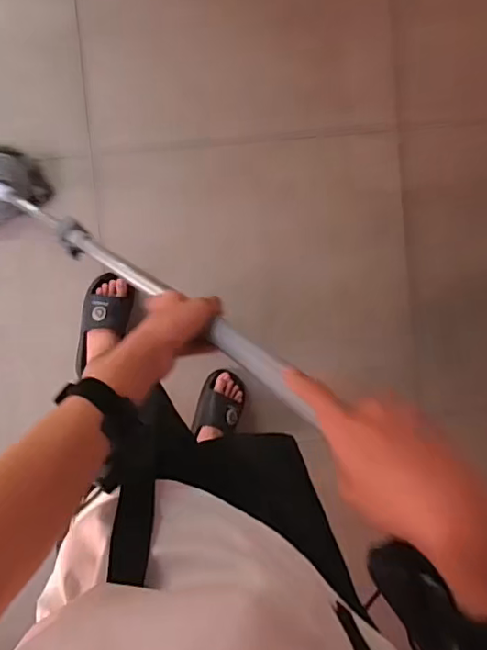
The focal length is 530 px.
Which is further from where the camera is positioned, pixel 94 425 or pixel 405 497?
pixel 94 425

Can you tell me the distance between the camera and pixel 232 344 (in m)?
0.51

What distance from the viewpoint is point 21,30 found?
3.658 ft

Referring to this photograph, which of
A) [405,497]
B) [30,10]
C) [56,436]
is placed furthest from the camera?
[30,10]

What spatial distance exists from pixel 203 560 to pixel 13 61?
3.777 ft

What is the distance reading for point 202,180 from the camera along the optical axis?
1354 mm

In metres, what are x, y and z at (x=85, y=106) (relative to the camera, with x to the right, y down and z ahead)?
(-0.393, -0.545, 1.217)

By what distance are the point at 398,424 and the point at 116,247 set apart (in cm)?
110.1

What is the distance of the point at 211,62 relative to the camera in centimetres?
123.8

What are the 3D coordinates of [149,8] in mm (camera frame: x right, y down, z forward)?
(-230, -777, 1185)

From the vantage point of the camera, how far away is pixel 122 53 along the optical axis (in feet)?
3.94

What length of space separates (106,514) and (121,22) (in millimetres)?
1169

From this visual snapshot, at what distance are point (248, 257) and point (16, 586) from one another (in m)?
1.09

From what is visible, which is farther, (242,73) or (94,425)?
(242,73)

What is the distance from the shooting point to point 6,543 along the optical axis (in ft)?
1.20

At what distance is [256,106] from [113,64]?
0.37 meters

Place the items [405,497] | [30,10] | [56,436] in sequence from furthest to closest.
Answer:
[30,10] > [56,436] > [405,497]

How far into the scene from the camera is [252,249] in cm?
138.3

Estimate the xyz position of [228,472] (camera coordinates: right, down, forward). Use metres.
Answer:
(-0.044, 0.337, 1.311)

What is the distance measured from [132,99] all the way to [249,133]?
1.009 feet

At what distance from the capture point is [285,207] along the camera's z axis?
1342mm

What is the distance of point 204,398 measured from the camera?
1.43 m

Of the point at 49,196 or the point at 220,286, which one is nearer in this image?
the point at 49,196
